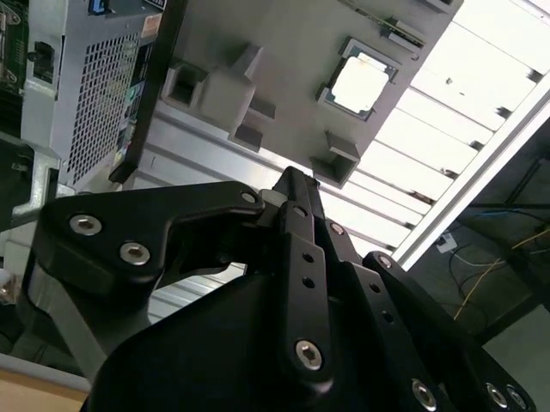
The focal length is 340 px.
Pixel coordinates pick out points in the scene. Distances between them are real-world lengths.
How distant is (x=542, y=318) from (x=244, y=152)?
179.7cm

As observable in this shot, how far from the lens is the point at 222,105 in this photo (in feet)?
0.67

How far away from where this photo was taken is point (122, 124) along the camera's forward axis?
311mm

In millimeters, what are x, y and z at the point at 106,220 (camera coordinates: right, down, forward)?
(-37, 4, 76)

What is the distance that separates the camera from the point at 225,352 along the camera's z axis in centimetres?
6.4

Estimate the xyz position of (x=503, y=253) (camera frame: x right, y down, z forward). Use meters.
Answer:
(0.969, 0.209, 1.422)

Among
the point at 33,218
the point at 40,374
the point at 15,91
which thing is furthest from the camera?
the point at 40,374

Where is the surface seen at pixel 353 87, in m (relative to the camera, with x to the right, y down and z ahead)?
(0.074, -0.109, 0.315)

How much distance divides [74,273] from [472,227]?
1.55m

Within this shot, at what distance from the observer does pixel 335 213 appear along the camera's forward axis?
41.5 cm

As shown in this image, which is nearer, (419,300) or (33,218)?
(419,300)

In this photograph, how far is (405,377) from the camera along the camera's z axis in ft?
0.22

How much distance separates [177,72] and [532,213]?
150.2cm

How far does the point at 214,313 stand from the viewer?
0.234 ft

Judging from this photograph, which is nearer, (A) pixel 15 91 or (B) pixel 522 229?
(A) pixel 15 91

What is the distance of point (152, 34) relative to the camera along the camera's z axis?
0.29m

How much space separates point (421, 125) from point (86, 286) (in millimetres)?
358

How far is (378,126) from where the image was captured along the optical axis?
350mm

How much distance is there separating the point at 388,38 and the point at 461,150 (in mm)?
157

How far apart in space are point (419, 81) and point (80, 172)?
315 millimetres

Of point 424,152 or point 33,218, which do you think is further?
point 424,152

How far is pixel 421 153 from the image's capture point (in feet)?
1.21

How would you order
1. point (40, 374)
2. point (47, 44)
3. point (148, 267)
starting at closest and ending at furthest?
point (148, 267) → point (47, 44) → point (40, 374)
